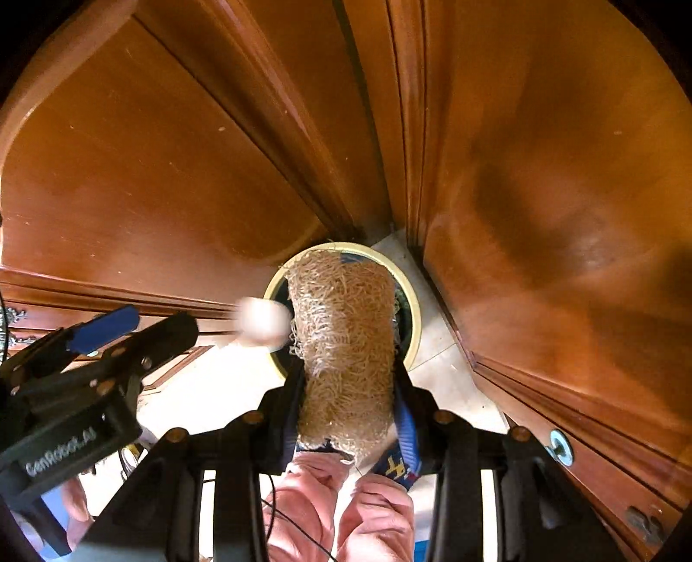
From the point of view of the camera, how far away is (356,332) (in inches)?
3.75

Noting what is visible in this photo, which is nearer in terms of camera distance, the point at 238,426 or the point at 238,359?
the point at 238,426

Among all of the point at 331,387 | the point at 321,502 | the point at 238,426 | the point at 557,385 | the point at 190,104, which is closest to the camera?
the point at 238,426

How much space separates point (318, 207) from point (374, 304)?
9.62 inches

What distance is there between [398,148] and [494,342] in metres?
0.216

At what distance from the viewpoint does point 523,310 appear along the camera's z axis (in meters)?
0.152

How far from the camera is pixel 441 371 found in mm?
529

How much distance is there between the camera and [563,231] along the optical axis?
0.078 m

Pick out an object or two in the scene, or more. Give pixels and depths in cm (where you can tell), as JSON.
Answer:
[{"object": "bin", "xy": [411, 298], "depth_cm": 33.9}, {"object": "falling cup", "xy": [262, 322]}, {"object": "loofah", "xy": [346, 346], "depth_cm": 9.4}]

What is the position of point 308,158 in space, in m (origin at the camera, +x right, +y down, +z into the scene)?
(-0.036, -0.127, 0.221)

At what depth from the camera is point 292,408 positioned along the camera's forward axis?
8.2cm

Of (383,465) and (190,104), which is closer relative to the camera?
(190,104)

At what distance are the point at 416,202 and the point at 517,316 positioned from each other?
0.159 metres

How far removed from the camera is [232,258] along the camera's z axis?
0.306 meters

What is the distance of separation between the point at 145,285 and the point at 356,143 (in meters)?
0.276

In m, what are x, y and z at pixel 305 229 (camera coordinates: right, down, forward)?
(-0.056, -0.090, 0.348)

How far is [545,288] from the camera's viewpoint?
4.48 inches

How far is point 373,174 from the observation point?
29.6 centimetres
